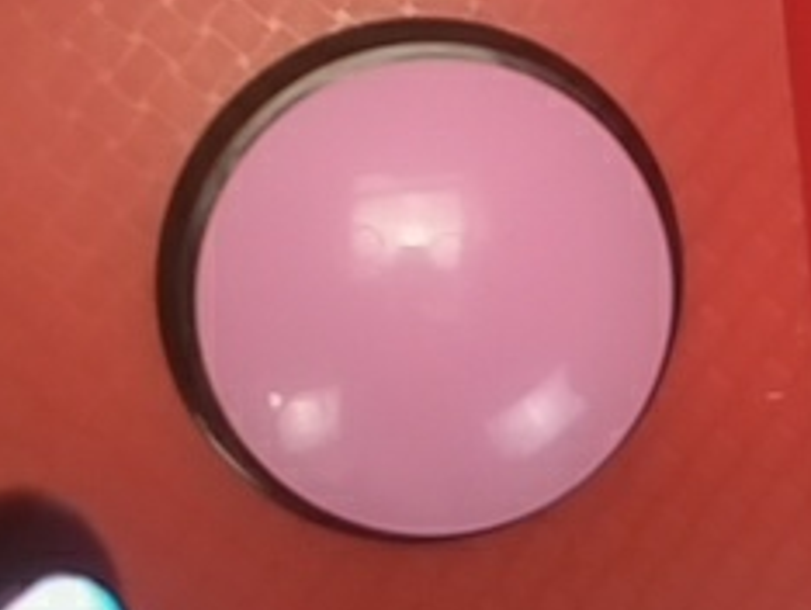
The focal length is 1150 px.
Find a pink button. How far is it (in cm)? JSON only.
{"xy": [431, 296], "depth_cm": 17.2}
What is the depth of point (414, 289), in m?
0.17
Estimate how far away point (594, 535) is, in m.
0.21
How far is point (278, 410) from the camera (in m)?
0.17
